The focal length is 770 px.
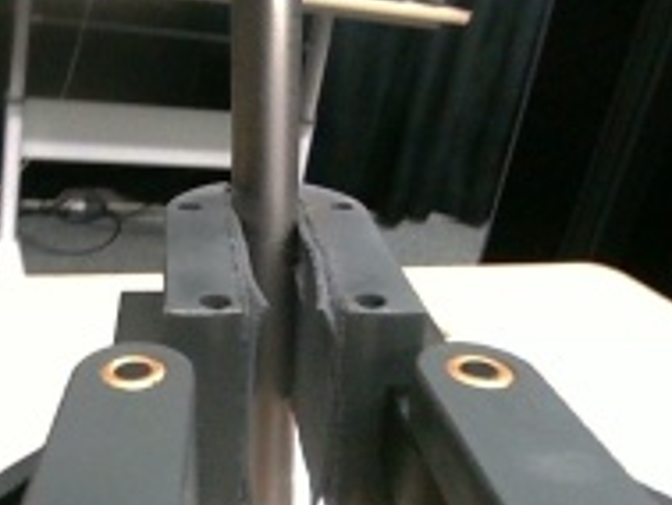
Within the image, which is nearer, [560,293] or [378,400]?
[378,400]

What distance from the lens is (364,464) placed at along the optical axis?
0.084m

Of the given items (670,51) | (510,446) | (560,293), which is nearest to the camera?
(510,446)

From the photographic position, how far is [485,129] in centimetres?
260.8

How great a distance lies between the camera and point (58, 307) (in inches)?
17.23

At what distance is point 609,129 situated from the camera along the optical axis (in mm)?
1513

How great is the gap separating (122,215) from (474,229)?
1209 mm

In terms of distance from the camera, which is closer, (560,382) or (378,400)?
(378,400)

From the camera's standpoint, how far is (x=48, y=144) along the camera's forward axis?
1681 mm

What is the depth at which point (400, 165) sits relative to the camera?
2.506 metres

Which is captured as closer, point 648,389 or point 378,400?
point 378,400

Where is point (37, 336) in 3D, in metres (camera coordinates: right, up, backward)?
(-0.164, -0.047, -0.405)

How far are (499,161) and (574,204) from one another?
103.5cm

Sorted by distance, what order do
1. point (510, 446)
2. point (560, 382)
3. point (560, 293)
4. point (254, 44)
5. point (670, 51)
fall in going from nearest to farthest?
point (510, 446) → point (254, 44) → point (560, 382) → point (560, 293) → point (670, 51)

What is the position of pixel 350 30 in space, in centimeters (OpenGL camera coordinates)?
(3.3, 62.5, -219.0)

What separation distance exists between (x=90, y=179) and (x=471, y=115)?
122.6 cm

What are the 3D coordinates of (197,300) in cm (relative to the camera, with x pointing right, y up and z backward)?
(-1.5, -0.5, -8.0)

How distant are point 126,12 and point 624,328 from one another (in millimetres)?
1540

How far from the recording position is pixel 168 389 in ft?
0.222

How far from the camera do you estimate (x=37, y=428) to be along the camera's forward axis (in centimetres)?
34.1

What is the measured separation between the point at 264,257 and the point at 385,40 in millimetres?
2313

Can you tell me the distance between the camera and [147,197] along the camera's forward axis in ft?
7.164

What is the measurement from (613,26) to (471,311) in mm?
1052
